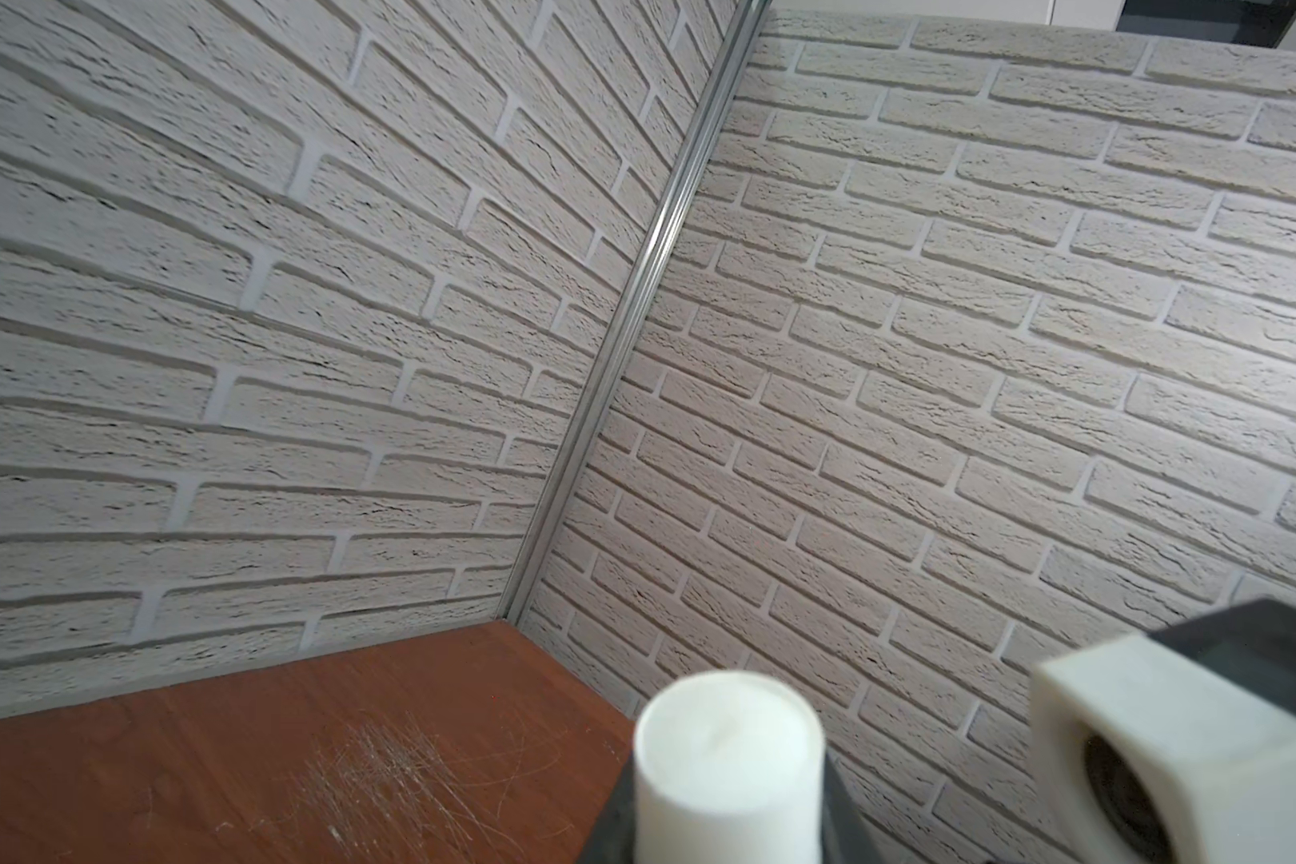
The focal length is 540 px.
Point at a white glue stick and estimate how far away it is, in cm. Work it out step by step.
Pixel: (729, 730)
Opposite edges: (635, 797), (821, 799)
Apparent size = sqrt((821 - 635)**2 + (799 - 797)**2) = 186 px
Actual size ~ 2.2 cm
Depth = focal length * actual size / apparent size = 540 * 2.2 / 186 = 6.4 cm
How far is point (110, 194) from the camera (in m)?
0.36
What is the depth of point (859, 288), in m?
0.69
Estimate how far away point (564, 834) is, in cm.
49.8
